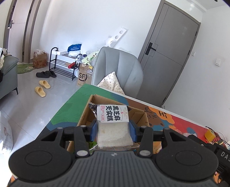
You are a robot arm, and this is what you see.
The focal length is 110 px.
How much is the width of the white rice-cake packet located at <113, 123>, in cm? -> about 3.8 cm
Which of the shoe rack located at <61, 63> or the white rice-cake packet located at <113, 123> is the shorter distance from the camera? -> the white rice-cake packet
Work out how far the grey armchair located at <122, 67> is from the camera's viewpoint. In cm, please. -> about 88.1 cm
